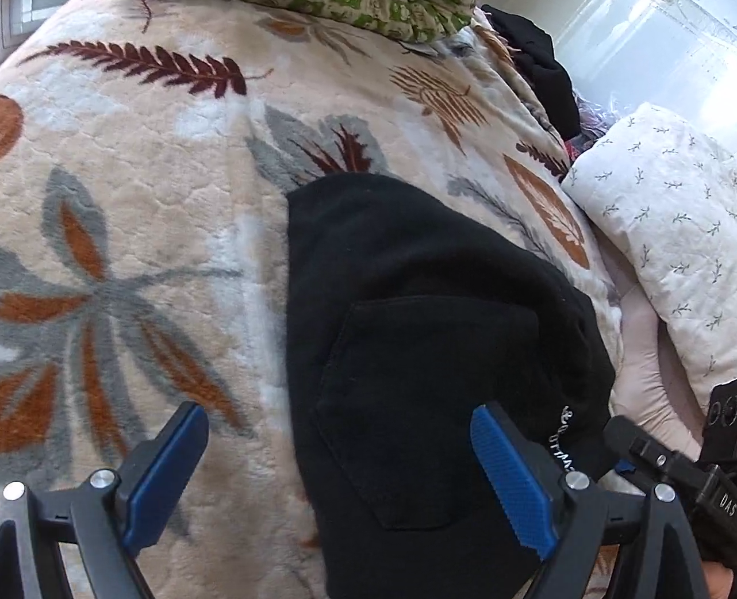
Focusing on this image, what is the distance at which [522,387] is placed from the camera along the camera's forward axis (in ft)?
0.470

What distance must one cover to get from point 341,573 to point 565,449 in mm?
133

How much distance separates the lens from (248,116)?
0.199 m

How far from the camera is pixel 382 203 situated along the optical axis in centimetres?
14.4

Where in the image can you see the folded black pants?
(418, 337)

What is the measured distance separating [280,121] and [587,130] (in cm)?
51.5

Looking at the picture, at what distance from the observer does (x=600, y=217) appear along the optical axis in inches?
14.82

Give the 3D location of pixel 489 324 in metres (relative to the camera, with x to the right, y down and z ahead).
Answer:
(0.049, 0.010, 0.137)

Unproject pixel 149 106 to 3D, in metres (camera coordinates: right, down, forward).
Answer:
(-0.133, -0.123, 0.164)

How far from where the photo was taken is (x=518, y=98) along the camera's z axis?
1.539 ft

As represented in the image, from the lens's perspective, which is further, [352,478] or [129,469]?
[352,478]

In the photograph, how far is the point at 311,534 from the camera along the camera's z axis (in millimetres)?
115

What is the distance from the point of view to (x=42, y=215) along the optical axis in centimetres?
10.9

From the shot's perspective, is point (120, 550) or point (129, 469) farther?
point (129, 469)

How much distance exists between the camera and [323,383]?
4.73 inches

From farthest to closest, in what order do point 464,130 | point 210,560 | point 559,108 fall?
point 559,108
point 464,130
point 210,560

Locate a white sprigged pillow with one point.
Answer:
[688, 251]

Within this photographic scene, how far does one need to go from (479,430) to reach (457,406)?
0.018 meters
